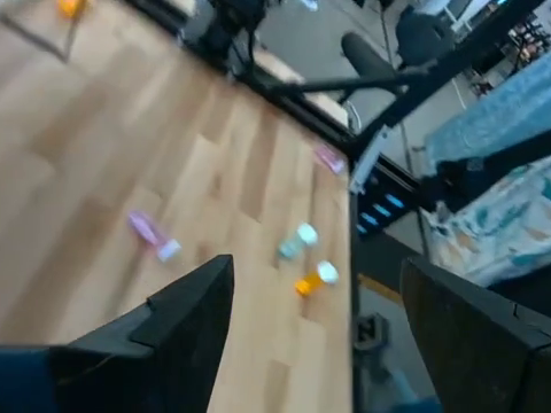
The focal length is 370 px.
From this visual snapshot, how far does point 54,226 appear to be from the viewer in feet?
1.287

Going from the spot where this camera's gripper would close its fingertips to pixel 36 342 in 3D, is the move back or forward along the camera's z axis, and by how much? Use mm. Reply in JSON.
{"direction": "forward", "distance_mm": 224}

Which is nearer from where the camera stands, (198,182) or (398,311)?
(198,182)

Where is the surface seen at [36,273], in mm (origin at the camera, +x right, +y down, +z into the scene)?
(-228, 64, 360)

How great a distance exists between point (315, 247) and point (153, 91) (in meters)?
0.354

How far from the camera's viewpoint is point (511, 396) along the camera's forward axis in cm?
6.2

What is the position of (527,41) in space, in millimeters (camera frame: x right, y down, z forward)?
(3015, -1973, 4294)

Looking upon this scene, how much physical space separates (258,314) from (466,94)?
573.4 centimetres

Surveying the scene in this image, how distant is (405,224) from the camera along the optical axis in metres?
2.526

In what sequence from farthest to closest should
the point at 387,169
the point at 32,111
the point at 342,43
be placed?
the point at 342,43 → the point at 387,169 → the point at 32,111

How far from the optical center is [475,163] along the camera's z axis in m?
0.780

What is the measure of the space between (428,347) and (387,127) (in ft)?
2.391

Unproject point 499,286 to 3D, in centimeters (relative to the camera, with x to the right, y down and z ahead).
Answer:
(147.4, 52.3, 236.2)

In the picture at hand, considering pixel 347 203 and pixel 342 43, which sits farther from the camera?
pixel 342 43

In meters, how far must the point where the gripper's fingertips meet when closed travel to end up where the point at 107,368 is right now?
0.074

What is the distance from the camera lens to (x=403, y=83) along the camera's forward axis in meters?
0.692

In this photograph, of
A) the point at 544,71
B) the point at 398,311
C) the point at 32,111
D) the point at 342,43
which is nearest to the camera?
the point at 32,111

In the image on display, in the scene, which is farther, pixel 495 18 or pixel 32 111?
pixel 495 18

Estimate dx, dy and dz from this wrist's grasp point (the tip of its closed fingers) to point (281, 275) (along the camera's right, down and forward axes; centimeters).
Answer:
(-0.5, 8.0, 42.8)

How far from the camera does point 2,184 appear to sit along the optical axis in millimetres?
385

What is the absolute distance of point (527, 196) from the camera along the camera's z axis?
249.1 centimetres

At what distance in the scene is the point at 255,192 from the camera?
1.953 feet

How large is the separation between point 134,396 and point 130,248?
1.328 feet

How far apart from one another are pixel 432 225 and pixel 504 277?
0.599 meters

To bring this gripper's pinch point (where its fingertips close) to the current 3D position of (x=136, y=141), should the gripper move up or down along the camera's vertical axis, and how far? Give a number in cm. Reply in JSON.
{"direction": "up", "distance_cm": 10.8}

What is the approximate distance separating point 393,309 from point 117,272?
6.139 ft

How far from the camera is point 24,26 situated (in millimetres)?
504
